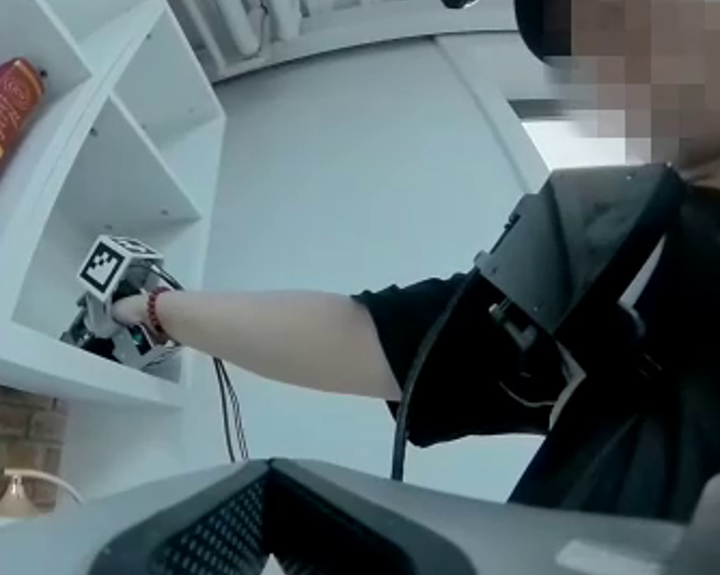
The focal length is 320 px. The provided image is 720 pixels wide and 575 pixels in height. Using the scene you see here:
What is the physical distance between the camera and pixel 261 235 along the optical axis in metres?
0.91

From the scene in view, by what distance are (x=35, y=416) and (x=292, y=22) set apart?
1403mm

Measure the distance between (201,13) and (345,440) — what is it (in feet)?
4.68

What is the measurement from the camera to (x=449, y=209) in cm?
91.6

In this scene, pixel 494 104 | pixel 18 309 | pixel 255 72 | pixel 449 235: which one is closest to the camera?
pixel 18 309

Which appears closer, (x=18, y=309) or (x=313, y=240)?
(x=18, y=309)

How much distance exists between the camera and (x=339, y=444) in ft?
2.14

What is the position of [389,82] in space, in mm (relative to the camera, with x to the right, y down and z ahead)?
(149, -792, 1212)

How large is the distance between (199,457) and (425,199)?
895mm

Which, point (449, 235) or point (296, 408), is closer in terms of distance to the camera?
point (296, 408)

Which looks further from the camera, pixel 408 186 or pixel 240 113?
pixel 240 113

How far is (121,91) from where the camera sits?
1.688ft

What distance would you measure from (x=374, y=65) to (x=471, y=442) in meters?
1.40

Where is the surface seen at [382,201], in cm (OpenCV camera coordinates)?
(6.8, -24.3, 94.2)

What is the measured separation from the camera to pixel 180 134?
2.065 ft

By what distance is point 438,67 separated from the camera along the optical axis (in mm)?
1240

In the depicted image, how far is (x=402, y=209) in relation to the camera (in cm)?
92.4

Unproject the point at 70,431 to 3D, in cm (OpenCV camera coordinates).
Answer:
(-45.6, 24.0, 36.2)

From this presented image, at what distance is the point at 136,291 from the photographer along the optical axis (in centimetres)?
34.7

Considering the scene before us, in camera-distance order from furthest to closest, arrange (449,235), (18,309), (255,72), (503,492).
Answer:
1. (255,72)
2. (449,235)
3. (503,492)
4. (18,309)

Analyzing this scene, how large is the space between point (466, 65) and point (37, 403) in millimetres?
1709

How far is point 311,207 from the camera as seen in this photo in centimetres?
94.8

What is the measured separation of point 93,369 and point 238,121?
123.7cm
